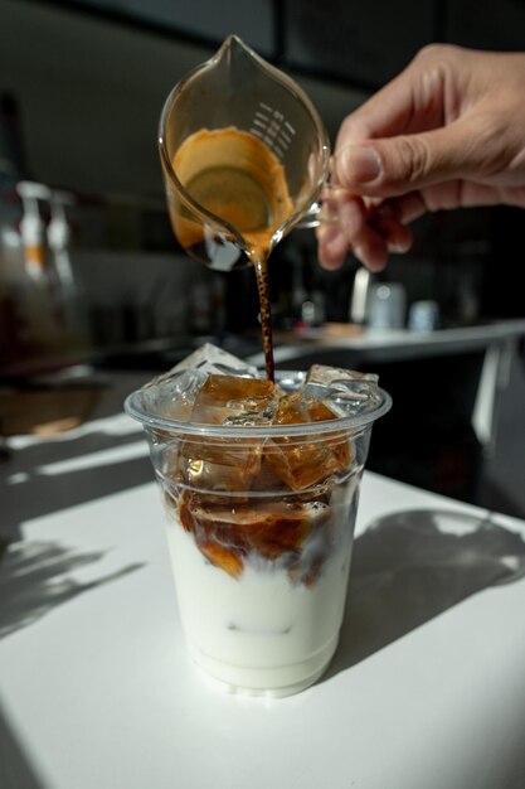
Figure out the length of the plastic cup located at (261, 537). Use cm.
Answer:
12.2 cm.
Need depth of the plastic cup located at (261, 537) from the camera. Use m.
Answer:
0.234 m.
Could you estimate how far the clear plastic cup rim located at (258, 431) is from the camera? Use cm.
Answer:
21.7 cm.
